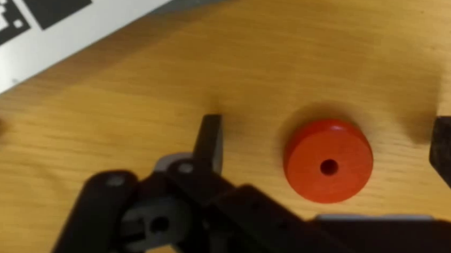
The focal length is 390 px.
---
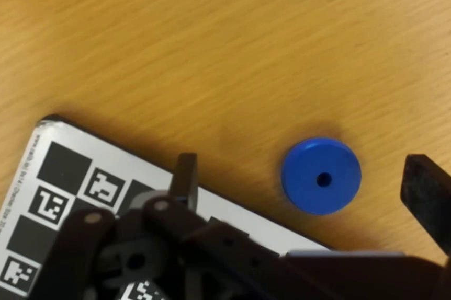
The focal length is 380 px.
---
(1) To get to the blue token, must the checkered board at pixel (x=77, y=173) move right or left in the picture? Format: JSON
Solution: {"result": "right"}
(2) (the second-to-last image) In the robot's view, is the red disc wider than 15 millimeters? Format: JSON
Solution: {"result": true}
